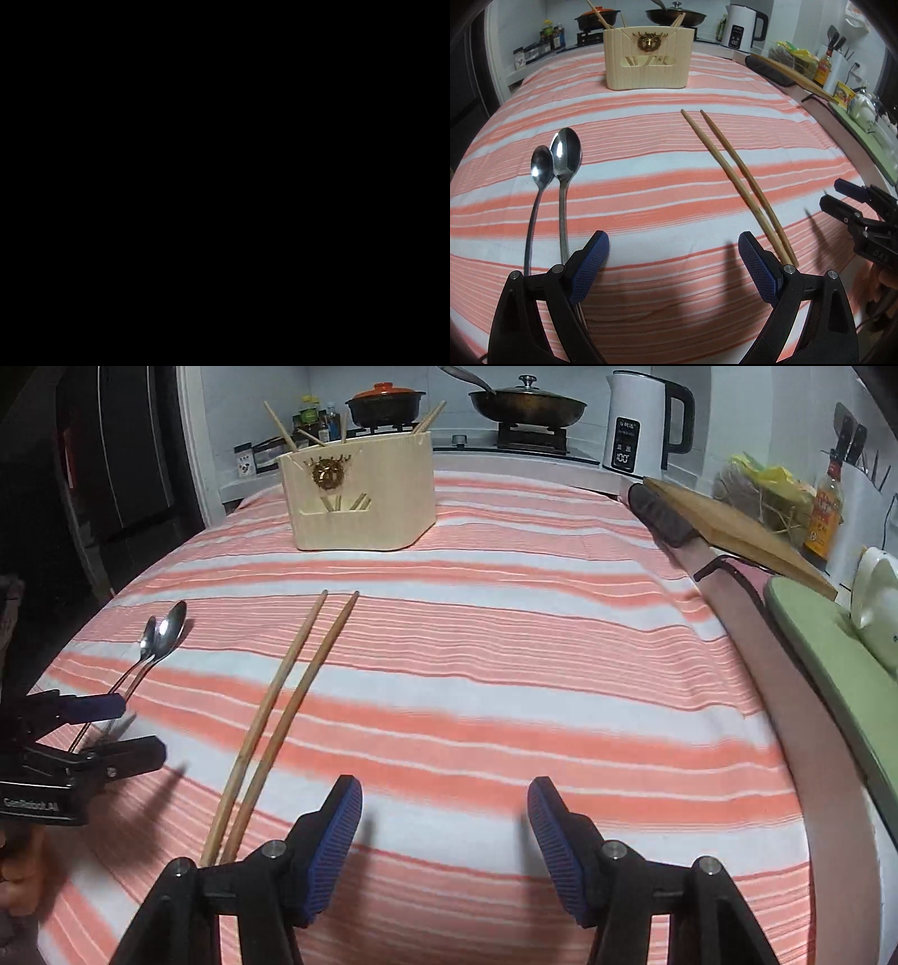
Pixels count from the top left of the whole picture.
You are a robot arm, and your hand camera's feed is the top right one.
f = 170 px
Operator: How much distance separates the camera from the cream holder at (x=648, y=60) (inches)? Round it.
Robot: around 10in
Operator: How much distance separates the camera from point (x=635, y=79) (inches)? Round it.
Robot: around 11in
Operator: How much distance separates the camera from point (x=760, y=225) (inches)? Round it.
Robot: around 5in
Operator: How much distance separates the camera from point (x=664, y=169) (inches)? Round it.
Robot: around 7in
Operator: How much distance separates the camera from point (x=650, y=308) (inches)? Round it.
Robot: around 4in
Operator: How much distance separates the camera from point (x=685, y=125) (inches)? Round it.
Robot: around 9in
